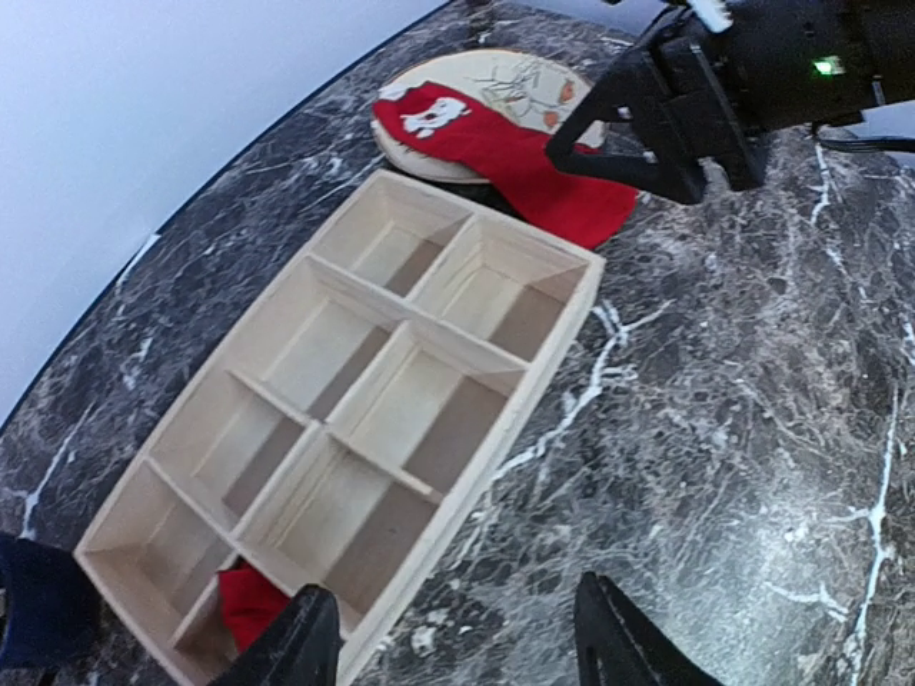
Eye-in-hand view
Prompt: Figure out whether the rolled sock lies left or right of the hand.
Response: left

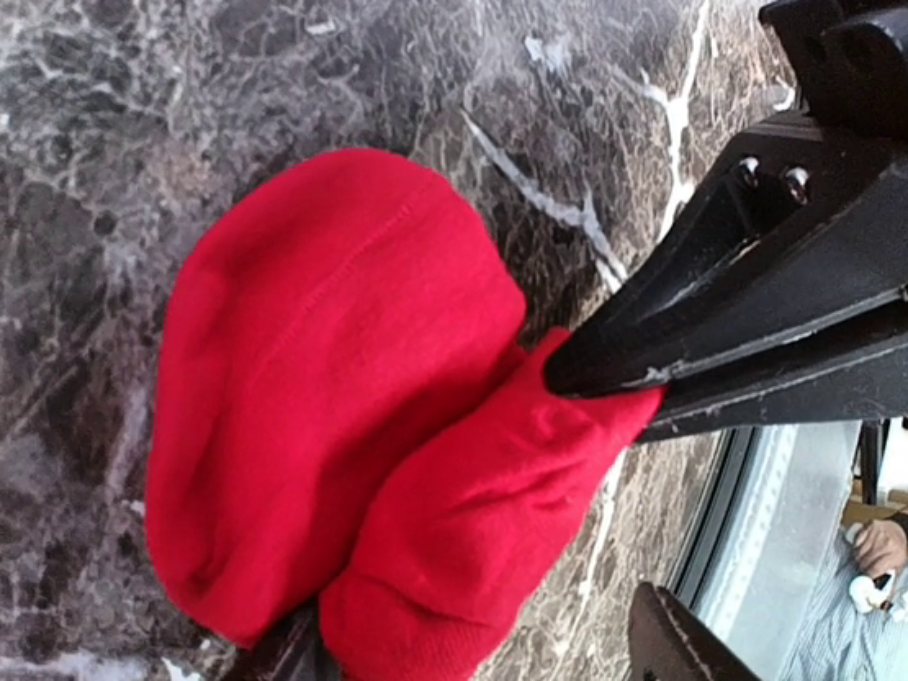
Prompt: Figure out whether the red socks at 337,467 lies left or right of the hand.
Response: left

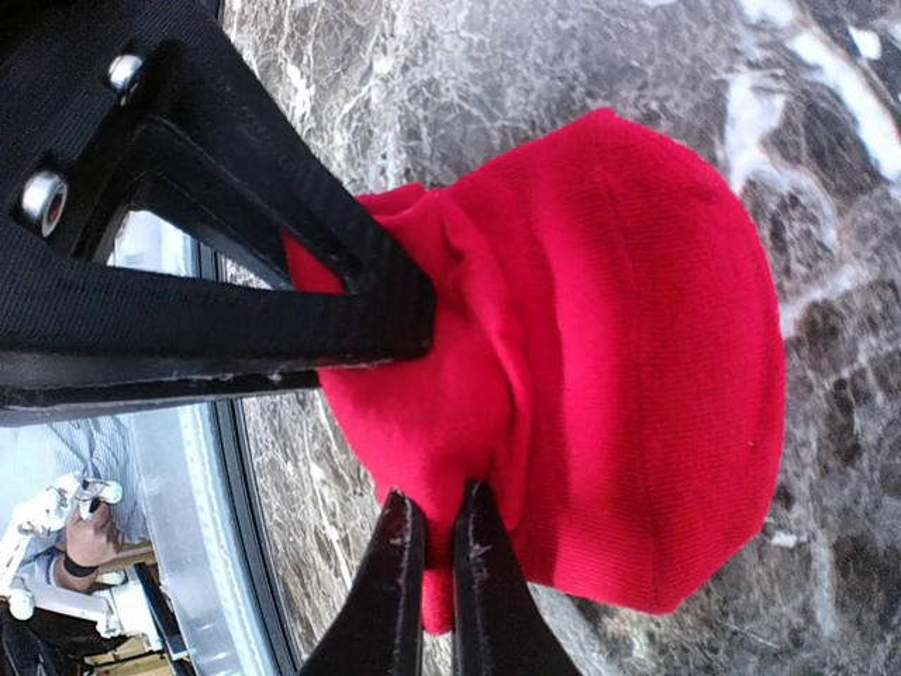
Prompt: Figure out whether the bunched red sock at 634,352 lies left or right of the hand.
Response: right

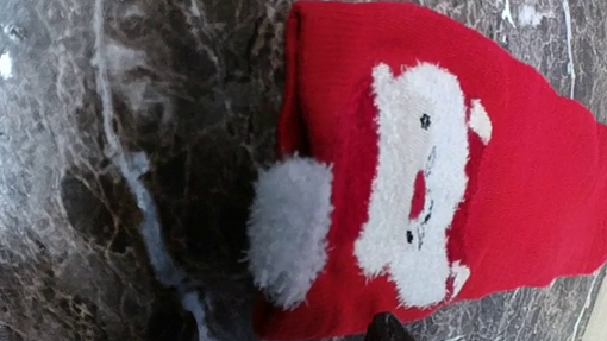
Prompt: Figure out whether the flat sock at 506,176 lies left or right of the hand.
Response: right

